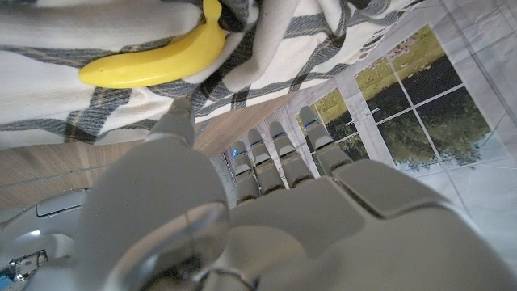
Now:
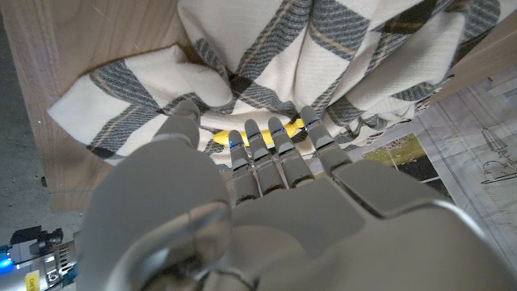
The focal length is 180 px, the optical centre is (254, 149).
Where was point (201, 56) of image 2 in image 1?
out of view
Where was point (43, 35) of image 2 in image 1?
out of view
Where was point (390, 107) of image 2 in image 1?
out of view
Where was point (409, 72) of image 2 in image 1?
out of view
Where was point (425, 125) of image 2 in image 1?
[448, 6]
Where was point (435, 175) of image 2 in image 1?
[458, 82]
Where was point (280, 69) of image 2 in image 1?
out of view
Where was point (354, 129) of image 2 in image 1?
[336, 28]
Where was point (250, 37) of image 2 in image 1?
out of view
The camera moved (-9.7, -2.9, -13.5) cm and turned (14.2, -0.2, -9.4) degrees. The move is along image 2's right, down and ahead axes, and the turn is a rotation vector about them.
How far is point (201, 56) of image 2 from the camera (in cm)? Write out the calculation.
Match in image 1: out of view, so can't triangulate
Depth ≈ 17.5 cm
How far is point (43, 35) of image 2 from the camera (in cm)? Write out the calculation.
Match in image 1: out of view, so can't triangulate
Depth ≈ 15.7 cm
